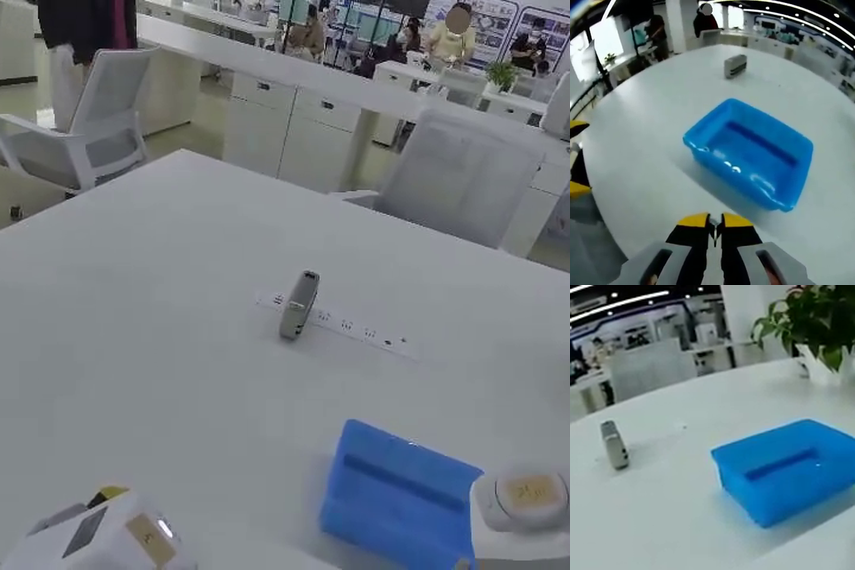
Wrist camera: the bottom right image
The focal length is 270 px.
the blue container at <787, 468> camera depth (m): 0.374
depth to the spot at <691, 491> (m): 0.372
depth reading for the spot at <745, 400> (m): 0.725
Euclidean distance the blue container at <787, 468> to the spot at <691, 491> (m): 0.139
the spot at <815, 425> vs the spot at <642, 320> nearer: spot at <815, 425>
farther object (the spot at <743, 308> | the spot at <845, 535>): spot at <743, 308>
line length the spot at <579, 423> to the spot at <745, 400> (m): 0.624
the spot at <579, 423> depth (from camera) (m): 0.945
